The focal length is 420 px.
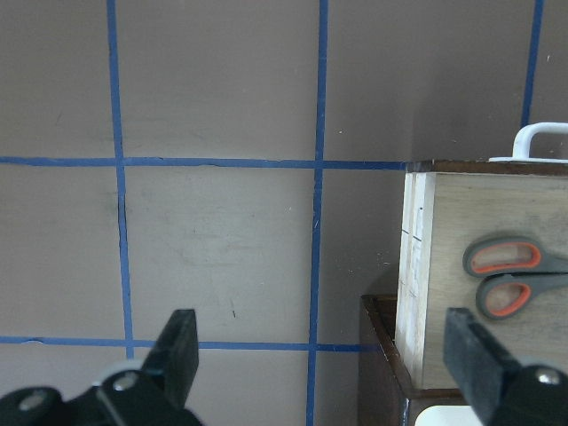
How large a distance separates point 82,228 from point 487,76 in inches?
20.25

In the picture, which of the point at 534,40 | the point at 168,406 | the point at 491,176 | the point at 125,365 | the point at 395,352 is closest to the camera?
the point at 168,406

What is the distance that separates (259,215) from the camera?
50.4cm

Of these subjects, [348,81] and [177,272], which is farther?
[177,272]

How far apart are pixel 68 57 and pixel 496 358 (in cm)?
52.5

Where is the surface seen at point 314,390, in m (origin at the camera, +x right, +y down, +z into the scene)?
(0.031, 0.235, 0.544)

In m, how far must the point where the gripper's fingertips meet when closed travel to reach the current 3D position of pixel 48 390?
0.09

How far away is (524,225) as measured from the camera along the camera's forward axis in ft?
1.17

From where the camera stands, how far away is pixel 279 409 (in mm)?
549

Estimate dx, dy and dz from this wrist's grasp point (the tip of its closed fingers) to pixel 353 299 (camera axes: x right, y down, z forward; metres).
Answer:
(0.067, 0.071, 0.362)

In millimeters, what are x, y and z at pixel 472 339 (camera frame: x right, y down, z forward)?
(52, 37, 119)

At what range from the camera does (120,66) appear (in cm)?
47.6

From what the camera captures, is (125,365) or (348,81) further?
(125,365)

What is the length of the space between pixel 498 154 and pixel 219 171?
332 millimetres

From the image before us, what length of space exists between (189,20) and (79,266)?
1.064ft

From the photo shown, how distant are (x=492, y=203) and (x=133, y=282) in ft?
1.36

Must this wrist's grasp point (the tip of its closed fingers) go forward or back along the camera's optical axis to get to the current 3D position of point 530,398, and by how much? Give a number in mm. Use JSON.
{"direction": "back", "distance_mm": 71}

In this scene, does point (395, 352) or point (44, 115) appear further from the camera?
point (44, 115)

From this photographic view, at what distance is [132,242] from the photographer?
511mm

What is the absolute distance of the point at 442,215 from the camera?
34.5 cm

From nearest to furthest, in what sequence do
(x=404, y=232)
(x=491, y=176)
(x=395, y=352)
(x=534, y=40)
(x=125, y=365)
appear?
(x=491, y=176), (x=395, y=352), (x=404, y=232), (x=534, y=40), (x=125, y=365)

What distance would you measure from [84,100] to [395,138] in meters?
0.36

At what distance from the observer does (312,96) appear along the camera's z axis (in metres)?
0.48

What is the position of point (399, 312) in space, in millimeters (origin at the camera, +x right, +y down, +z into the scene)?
(108, 100, 412)

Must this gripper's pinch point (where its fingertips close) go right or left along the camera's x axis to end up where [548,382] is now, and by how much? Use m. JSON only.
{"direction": "right", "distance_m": 0.047}

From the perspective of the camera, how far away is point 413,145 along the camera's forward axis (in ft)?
1.61

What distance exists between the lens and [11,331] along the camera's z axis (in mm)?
533
